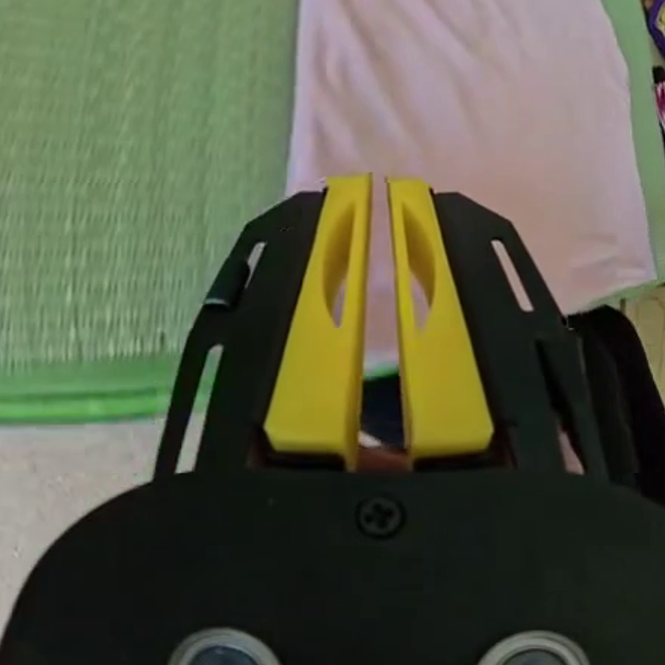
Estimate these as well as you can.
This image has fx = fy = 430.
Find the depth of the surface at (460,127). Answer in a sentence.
The camera is separated from the surface at (460,127) by 32.6 cm.
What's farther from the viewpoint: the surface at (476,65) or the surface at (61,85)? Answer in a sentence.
Of the two, the surface at (476,65) and the surface at (61,85), the farther is the surface at (476,65).
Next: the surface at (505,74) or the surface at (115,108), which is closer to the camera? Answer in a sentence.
Looking at the surface at (505,74) and the surface at (115,108), what sits nearer the lens is the surface at (115,108).
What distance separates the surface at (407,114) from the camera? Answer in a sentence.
From the lens, the surface at (407,114) is about 29.0 cm away.
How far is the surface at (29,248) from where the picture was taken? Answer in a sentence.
The range from the camera to the surface at (29,248) is 18.1 cm.
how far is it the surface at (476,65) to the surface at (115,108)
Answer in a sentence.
The segment joining the surface at (476,65) and the surface at (115,108) has a length of 31.9 cm.
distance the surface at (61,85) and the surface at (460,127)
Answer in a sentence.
In the real scene, the surface at (61,85) and the surface at (460,127) are separated by 30.4 cm, point to point.
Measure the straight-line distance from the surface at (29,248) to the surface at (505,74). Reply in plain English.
Straight-line distance, the surface at (29,248) to the surface at (505,74): 43.2 cm.
